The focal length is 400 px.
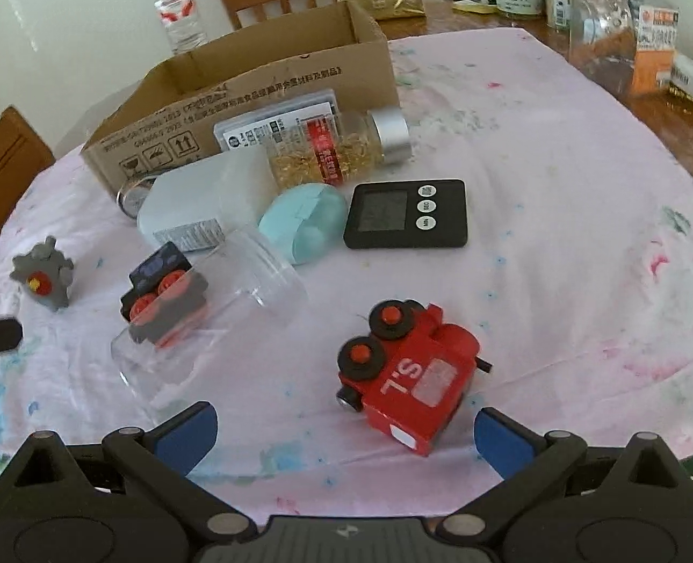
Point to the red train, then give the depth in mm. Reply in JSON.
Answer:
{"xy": [406, 370], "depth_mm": 141}

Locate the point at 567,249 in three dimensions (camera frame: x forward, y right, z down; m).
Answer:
(0.193, 0.120, -0.019)

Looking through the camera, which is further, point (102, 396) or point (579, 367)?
point (102, 396)

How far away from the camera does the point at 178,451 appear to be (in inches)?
3.87

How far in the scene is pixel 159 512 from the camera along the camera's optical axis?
0.172 ft

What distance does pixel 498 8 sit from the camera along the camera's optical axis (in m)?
0.48

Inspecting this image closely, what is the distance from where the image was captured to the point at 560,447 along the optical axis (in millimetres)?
77

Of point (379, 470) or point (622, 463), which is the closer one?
point (622, 463)

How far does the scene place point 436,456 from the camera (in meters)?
0.14

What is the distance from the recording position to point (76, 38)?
39.57 inches

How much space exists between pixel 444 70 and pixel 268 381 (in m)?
0.34

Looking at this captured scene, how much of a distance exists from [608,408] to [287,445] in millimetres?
141

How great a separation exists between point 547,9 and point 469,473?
2.113 feet

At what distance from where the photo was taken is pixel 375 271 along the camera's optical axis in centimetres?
21.2

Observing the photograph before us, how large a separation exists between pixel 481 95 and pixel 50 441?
0.37 metres

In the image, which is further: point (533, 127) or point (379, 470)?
point (533, 127)

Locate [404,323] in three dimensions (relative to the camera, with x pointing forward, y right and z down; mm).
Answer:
(152, 22, 16)

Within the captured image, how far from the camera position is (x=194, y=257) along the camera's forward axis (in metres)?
0.25
